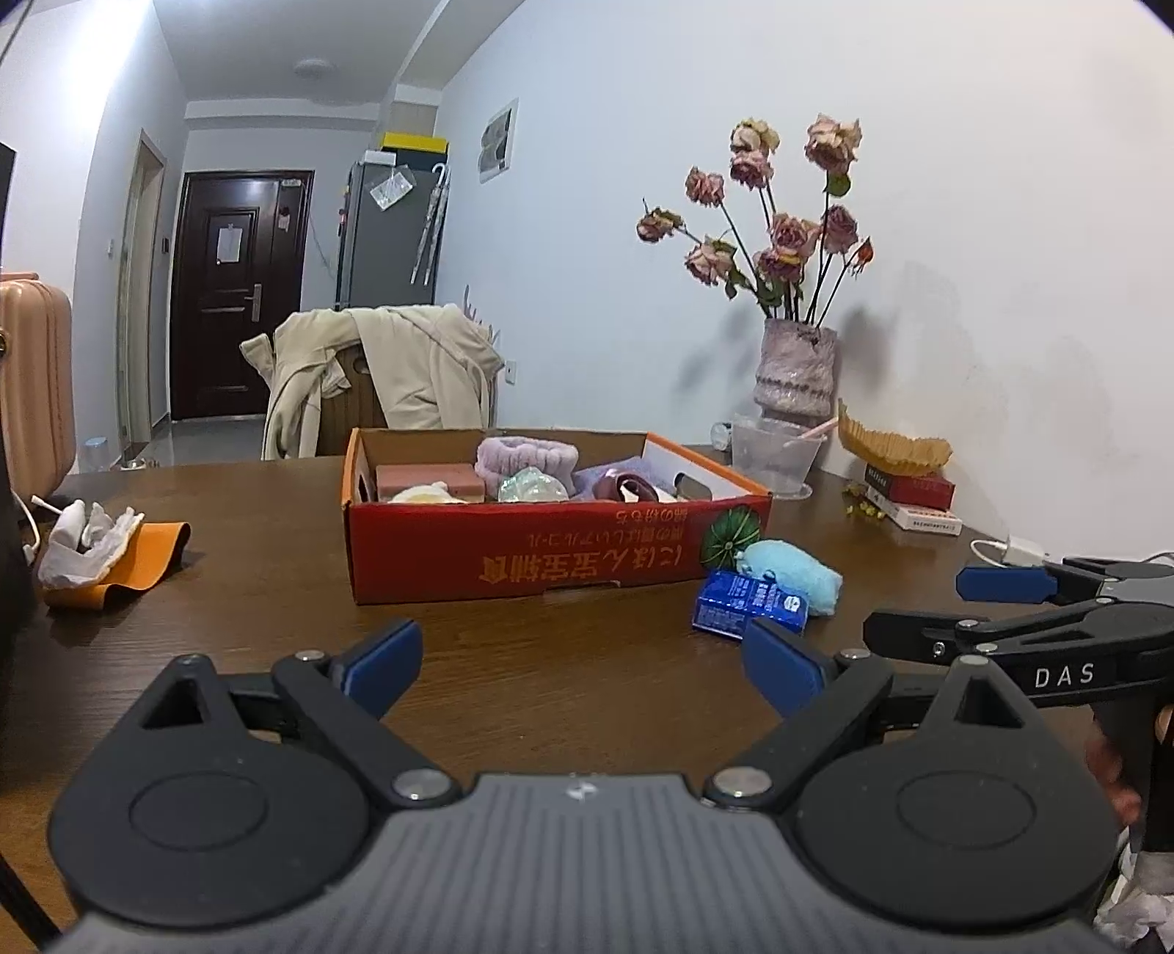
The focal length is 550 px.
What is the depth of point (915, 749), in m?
0.058
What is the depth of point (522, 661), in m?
0.304
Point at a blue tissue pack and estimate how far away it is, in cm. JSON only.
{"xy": [731, 601], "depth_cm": 34.9}
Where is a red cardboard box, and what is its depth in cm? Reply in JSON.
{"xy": [405, 551], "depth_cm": 33.3}
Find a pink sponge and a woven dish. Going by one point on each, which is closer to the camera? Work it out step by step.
Pink sponge: pixel (499, 455), depth: about 50.7 cm
Woven dish: pixel (915, 465), depth: about 58.7 cm
Compare the depths: 50.7 < 58.7
Answer: pink sponge
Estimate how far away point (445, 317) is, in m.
1.193
